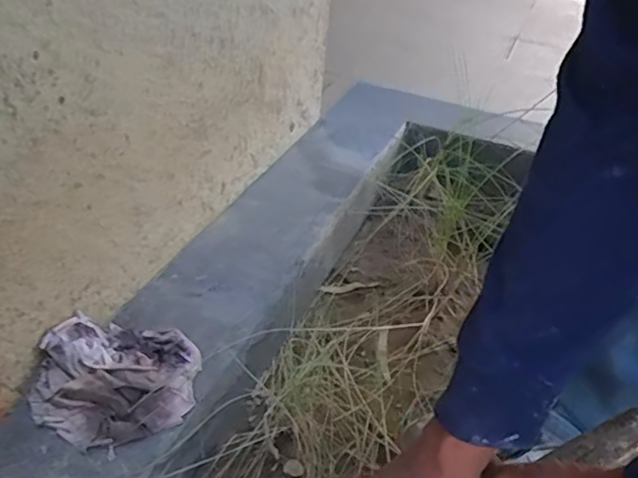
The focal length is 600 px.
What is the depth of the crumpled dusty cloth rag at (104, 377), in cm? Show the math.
Opposite edges: (38, 375), (195, 404)
Actual size ~ 15.4 cm
Size in pixels = sqrt((195 - 38)**2 + (404 - 375)**2) = 160 px
Distance = focal length * actual size / size in pixels = 600 * 15.4 / 160 = 57.8 cm
